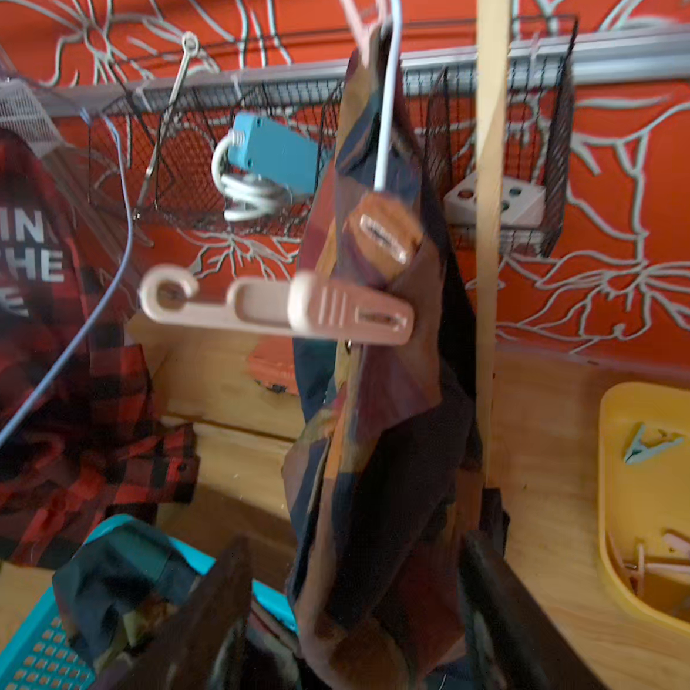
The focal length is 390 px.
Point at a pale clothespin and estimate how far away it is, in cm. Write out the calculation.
Location: (357, 321)
Endpoints: (139, 288), (413, 315)
Span in pixels = √((413 - 139)² + (315 - 288)²) = 275 px
Actual span ≈ 7.6 cm
Distance = focal length · actual span / span in pixels = 390 · 7.6 / 275 = 10.8 cm
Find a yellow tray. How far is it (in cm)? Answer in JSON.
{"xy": [647, 492], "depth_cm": 46.6}
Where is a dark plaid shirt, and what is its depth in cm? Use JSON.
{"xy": [87, 458], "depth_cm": 51.3}
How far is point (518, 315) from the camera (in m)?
0.623
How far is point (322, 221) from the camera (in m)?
0.323
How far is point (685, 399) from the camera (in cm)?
47.6
